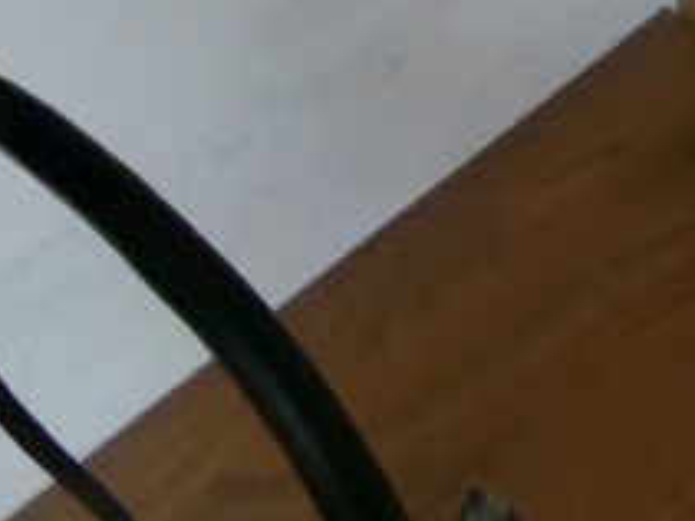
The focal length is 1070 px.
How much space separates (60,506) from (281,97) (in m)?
0.274

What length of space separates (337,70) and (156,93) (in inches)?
3.95

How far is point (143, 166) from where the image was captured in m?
0.516

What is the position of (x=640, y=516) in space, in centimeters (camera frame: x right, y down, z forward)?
(14.2, 12.3, 51.6)

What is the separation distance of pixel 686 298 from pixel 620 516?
12.2cm

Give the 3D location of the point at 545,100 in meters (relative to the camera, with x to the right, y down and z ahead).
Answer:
(0.123, -0.099, 0.654)

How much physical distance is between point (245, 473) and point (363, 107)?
0.211 metres

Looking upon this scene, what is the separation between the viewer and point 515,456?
1.810ft

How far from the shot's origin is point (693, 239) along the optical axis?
1.896 ft

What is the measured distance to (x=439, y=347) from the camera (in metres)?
0.596

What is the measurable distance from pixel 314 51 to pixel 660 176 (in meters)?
0.217

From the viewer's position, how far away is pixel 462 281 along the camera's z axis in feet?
2.008

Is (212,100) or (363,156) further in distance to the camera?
(363,156)

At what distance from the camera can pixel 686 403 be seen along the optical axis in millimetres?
535

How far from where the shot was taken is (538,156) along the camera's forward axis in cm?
63.7

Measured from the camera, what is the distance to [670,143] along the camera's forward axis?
61.2 cm

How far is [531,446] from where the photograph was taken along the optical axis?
0.551 meters

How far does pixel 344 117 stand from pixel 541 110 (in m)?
0.149

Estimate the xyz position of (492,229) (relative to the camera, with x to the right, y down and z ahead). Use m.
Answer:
(0.085, -0.019, 0.623)
